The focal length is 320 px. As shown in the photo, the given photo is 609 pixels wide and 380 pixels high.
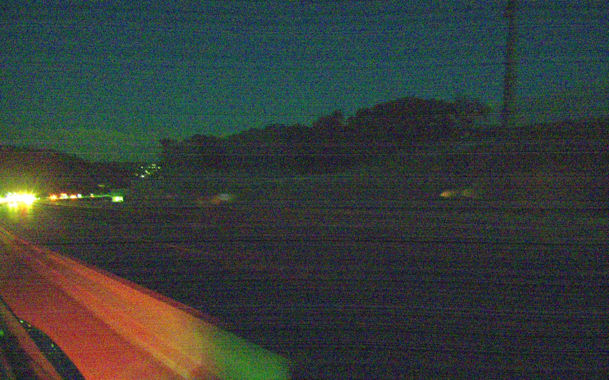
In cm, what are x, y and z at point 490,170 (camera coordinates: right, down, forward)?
(3983, -379, 6603)

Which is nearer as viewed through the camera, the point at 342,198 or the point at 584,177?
the point at 584,177

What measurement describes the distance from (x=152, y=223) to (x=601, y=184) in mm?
66698

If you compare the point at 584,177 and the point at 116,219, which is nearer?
the point at 116,219

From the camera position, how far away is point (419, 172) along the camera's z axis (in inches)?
3037

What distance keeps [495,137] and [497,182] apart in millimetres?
19742

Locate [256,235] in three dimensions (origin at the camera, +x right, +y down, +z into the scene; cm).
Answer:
(-158, 164, 1152)

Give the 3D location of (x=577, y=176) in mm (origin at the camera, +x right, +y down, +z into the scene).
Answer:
(48322, -2105, 55104)

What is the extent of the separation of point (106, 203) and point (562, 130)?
82.8 metres

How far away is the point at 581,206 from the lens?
156ft

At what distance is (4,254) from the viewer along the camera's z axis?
819 centimetres

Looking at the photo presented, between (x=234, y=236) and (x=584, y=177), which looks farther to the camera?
(x=584, y=177)

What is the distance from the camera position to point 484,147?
7361cm

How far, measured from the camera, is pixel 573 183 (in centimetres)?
5427

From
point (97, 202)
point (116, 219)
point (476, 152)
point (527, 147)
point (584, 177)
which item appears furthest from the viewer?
point (476, 152)

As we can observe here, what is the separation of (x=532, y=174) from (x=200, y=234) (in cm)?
6788

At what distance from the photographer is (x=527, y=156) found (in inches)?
2543

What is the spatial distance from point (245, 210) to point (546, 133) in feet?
258

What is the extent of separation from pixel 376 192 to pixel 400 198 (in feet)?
25.4

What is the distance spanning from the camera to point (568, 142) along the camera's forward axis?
6279 cm

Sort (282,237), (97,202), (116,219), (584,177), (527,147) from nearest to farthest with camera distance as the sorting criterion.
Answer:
1. (282,237)
2. (116,219)
3. (97,202)
4. (584,177)
5. (527,147)

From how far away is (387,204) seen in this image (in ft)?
226

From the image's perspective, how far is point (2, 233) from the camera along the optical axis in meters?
10.6
